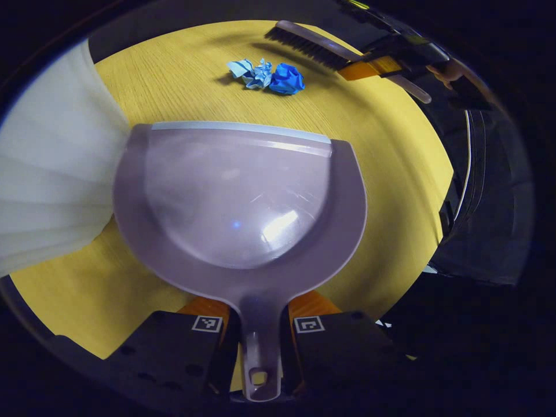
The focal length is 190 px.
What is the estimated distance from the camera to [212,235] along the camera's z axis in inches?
5.30

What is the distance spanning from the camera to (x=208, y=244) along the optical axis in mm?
133

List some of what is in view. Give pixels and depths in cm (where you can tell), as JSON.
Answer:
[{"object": "white ribbed garbage bin", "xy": [50, 174]}, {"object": "yellow desktop", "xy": [165, 87]}, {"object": "dustpan", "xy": [241, 197], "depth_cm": 14.4}]

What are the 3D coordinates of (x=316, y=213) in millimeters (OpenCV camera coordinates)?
(34, 5, 159)

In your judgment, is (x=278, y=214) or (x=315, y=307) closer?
(x=315, y=307)

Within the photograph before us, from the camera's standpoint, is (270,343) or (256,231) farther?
(256,231)

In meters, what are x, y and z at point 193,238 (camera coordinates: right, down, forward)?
(-0.064, 0.026, 0.130)

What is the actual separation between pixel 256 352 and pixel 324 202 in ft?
0.470

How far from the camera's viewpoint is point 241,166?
0.144m

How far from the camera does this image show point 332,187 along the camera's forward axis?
16.4 centimetres

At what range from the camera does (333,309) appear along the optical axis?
0.089 metres

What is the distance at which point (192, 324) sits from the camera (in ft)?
0.206

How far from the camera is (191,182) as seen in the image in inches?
5.20

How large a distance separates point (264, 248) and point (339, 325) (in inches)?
3.56

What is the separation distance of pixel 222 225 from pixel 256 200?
0.117 ft

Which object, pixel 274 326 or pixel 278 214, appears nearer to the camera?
pixel 274 326

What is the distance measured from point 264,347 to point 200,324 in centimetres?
4.8

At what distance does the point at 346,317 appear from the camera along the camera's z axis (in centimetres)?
7.3
